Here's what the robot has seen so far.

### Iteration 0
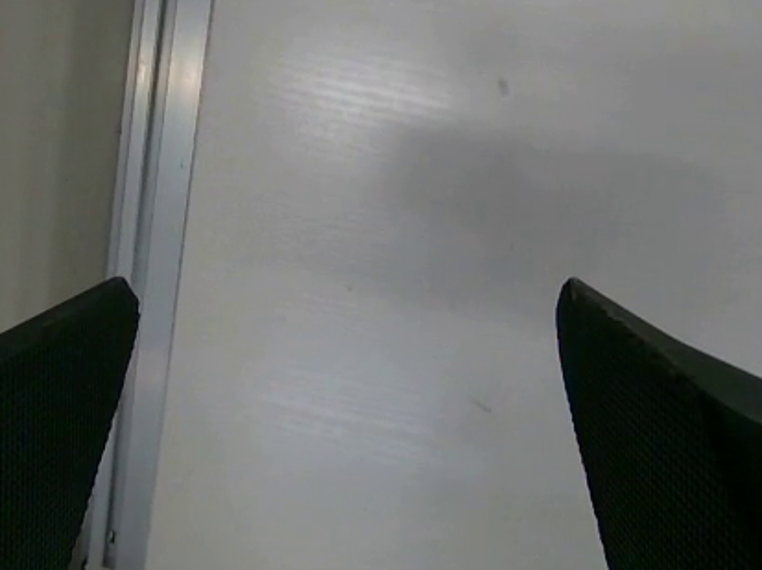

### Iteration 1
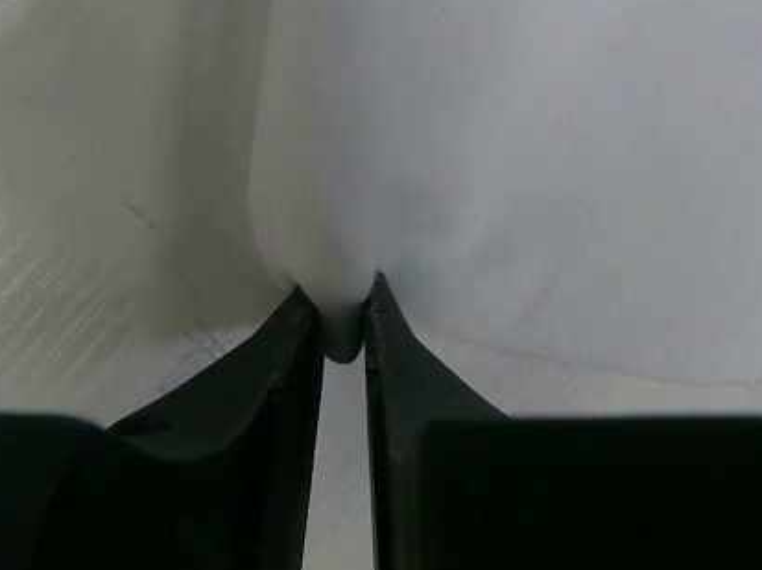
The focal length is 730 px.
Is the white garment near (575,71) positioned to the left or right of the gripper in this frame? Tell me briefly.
Looks like right.
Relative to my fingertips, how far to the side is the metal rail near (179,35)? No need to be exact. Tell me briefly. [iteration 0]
About 99 millimetres to the left, I think.
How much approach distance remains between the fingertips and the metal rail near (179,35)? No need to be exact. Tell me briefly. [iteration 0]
236 millimetres from the fingertips.
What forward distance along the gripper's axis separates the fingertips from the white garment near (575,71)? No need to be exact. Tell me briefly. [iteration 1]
Close to 34 millimetres.
